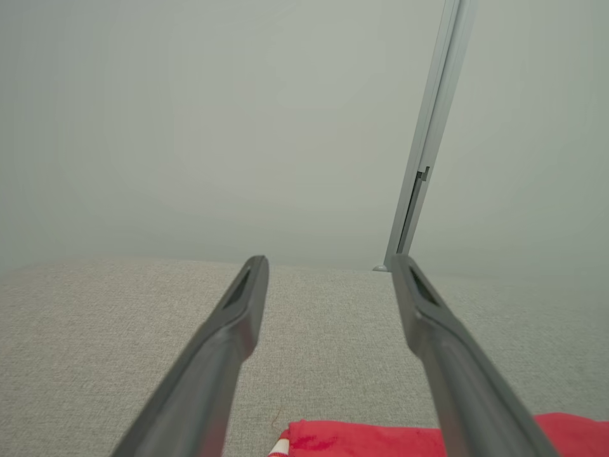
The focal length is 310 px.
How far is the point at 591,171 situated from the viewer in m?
0.70

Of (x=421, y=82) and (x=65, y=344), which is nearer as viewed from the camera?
(x=65, y=344)

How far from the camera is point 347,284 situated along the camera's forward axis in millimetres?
429

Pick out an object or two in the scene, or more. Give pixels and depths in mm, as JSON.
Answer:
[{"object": "garment", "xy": [362, 437], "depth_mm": 214}]

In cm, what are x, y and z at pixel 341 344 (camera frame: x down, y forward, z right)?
(11.4, 30.8, 3.6)

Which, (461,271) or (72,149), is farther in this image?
(461,271)

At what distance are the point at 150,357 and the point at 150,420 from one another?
258mm

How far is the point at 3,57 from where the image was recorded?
1.806 ft

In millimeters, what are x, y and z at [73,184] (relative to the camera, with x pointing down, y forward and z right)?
(-88, 653, -458)

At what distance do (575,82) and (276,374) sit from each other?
2.788 feet

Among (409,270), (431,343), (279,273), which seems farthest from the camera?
(279,273)

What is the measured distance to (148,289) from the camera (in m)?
0.39

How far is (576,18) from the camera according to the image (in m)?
0.57

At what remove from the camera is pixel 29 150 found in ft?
2.03

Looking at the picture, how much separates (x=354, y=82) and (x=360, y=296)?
0.44 meters

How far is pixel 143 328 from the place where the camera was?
0.32 metres

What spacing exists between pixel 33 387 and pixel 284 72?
1.875ft

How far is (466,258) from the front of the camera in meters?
0.80
